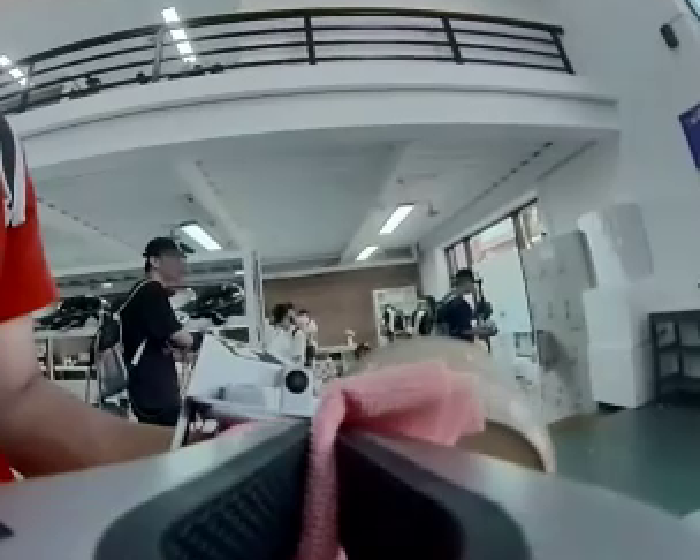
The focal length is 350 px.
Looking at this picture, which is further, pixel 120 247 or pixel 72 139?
pixel 120 247

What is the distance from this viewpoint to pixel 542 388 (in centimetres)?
367.8

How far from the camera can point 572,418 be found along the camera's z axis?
9.354ft

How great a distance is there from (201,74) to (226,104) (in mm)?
648

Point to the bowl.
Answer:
(507, 429)

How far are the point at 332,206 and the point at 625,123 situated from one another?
3.409 m

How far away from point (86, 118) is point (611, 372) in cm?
472.0

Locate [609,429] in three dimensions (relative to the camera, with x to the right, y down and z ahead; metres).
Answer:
(1.966, 1.152, 2.234)

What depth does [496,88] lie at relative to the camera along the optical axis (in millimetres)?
2419

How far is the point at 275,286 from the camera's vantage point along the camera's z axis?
20.374ft

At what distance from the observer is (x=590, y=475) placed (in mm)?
1689

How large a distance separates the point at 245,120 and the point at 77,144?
4.337 feet

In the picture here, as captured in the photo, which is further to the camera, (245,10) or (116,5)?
(116,5)

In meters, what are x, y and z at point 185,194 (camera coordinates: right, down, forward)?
(-1.825, -0.936, 3.532)

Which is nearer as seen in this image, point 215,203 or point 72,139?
point 72,139

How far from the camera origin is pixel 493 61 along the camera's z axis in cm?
275.5

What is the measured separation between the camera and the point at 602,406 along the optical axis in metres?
2.829

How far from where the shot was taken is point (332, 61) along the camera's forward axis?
2.542 metres
